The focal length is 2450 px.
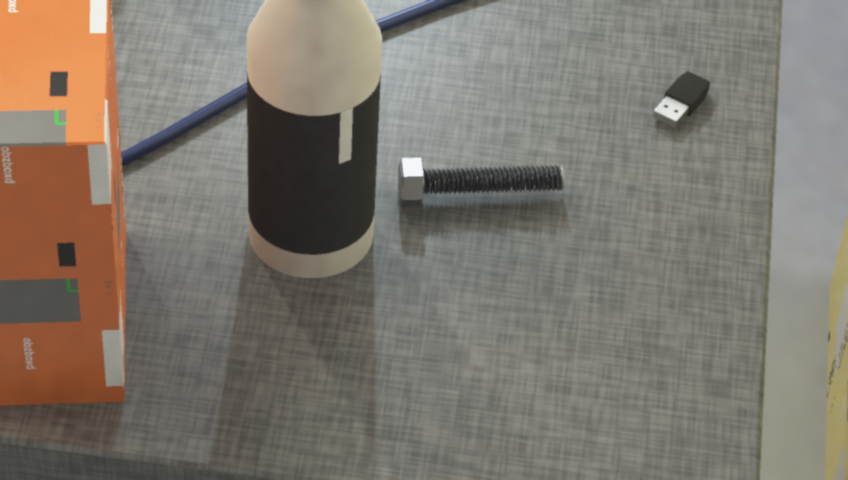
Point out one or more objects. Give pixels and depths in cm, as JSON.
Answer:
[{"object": "bolt", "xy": [472, 180], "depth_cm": 107.4}]

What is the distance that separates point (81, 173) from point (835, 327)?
1.378m

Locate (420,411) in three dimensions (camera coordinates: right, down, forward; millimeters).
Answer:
(-1, 70, 1001)

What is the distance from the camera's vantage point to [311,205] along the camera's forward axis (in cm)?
101.3

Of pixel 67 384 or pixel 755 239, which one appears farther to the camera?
pixel 755 239

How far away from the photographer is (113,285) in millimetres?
943

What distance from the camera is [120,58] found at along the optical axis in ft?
3.718

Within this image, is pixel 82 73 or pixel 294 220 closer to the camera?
pixel 82 73

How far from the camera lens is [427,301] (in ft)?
3.416

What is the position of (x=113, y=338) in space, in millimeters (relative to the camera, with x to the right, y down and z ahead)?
(-123, 39, 966)

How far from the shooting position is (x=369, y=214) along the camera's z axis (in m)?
1.041

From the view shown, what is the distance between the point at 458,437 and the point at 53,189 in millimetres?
202

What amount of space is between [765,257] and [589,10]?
0.171 m

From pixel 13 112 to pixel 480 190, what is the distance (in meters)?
0.254

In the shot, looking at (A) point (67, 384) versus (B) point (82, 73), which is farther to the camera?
(A) point (67, 384)

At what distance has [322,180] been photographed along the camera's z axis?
100.3cm

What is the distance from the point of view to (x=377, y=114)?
1.004 m

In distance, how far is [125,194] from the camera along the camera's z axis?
3.527 ft
